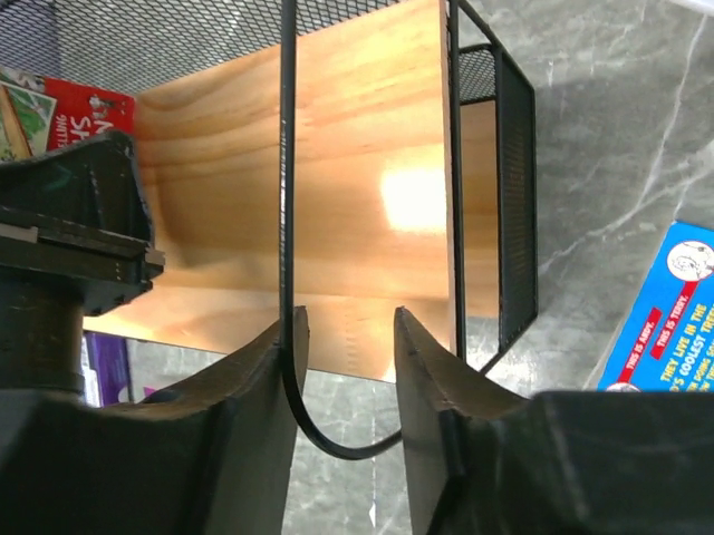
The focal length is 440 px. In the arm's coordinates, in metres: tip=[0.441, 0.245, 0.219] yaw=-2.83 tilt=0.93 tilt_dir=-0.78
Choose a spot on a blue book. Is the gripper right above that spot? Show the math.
Blue book: pixel (663, 350)
Going straight down, the gripper lands at: (398, 304)
Error right in the picture ≈ 0.097 m
Error up in the picture ≈ -0.042 m
Picture right, in the arm's axes = (cos(yaw), sin(yaw)) = (cos(-2.83), sin(-2.83)) = (-0.952, -0.307)
Picture up, in the arm's axes = (-sin(yaw), cos(yaw)) = (0.307, -0.952)
Move = error right × picture right + error up × picture up = 0.097 × (-0.952, -0.307) + (-0.042) × (0.307, -0.952) = (-0.105, 0.010) m
Goal = tip + move = (0.441, 0.245) + (-0.105, 0.010) = (0.336, 0.255) m
Distance to move = √((-0.105)² + 0.010²) = 0.105 m
Lined up (within 0.02 m)? 0.105 ≥ 0.02, so no
